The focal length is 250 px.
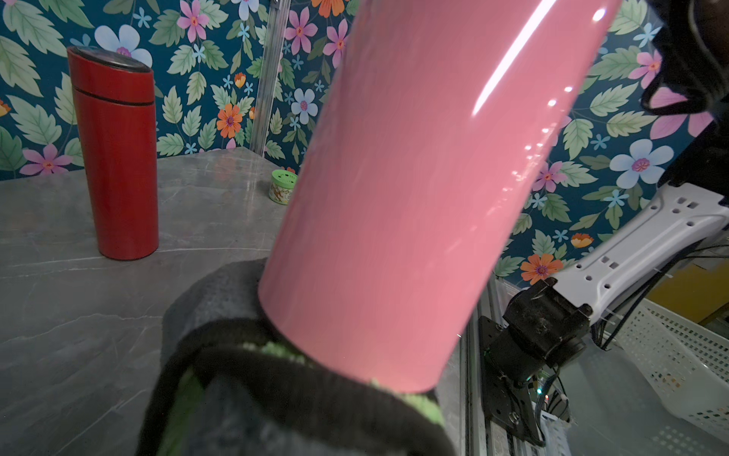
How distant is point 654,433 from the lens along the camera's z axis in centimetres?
44.2

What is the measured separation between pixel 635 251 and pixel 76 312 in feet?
2.10

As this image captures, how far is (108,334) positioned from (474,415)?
443mm

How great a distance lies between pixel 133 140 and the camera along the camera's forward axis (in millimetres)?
268

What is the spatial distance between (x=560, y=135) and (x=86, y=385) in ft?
2.73

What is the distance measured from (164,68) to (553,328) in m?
0.79

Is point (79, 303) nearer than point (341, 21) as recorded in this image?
Yes

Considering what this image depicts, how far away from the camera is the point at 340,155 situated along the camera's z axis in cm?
5.1

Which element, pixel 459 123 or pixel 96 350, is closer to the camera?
pixel 459 123

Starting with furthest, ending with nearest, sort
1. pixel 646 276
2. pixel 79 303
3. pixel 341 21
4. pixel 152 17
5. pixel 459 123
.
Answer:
pixel 341 21 > pixel 152 17 > pixel 646 276 > pixel 79 303 > pixel 459 123

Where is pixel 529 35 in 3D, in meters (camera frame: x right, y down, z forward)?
(0.031, -0.032, 0.044)

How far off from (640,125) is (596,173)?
3.97 inches

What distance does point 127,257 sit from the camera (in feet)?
1.09

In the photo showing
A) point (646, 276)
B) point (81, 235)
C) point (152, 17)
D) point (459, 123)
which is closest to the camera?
point (459, 123)

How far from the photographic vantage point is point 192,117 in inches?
23.94

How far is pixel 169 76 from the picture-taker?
20.73 inches

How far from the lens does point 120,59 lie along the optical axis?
10.01 inches

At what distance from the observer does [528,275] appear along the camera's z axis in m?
0.67

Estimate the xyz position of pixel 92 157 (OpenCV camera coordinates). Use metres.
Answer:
(-0.267, -0.069, 0.261)

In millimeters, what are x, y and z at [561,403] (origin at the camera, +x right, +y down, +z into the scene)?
(340, 264, 412)

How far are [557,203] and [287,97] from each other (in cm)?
74.9

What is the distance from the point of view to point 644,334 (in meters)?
0.59
